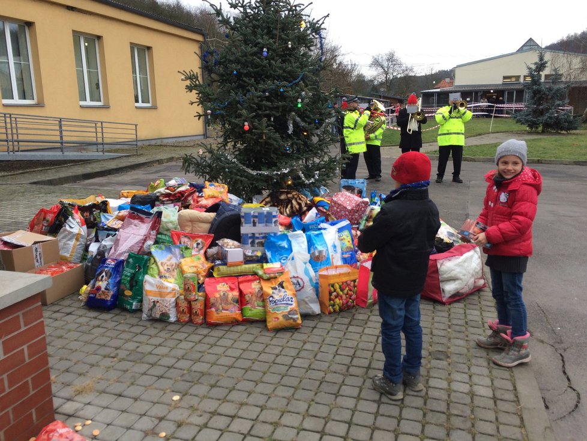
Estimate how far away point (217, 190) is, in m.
6.070
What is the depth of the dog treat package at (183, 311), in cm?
435.2
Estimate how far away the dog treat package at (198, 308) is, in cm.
432.8
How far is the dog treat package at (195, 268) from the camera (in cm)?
452.5
